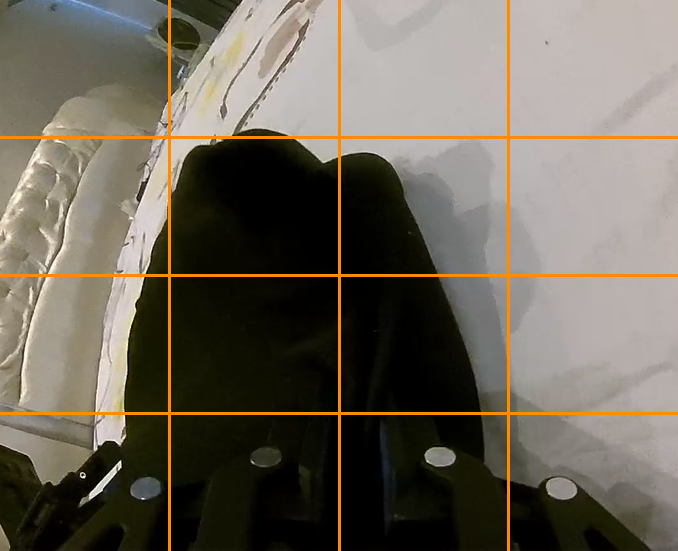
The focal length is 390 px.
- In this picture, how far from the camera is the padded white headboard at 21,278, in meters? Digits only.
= 0.985
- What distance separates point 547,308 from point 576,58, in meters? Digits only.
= 0.090
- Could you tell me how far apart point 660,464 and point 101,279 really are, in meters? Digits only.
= 1.354
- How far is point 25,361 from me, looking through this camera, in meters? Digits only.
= 0.860
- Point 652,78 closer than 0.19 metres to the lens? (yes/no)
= yes
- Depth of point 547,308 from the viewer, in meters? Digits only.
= 0.096
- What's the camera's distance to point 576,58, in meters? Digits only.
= 0.103
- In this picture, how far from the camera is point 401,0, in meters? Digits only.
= 0.212
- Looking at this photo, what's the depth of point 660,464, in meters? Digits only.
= 0.058
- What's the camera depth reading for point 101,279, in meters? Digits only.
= 1.110
